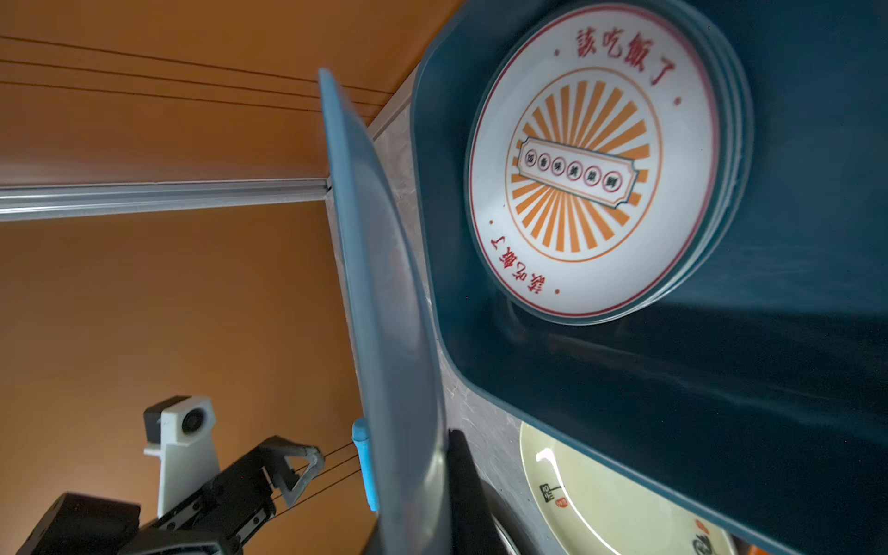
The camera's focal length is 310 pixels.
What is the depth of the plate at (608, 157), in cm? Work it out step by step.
Physical span ≈ 17.1 cm
Opposite edges: (467, 166), (748, 160)
Span in the image = √((748 - 467)² + (166 - 160)²) = 281 px
Depth = focal length · physical span / span in the image = 310 · 17.1 / 281 = 18.9 cm
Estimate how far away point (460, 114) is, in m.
0.268
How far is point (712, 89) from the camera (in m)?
0.133
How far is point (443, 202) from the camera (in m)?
0.274
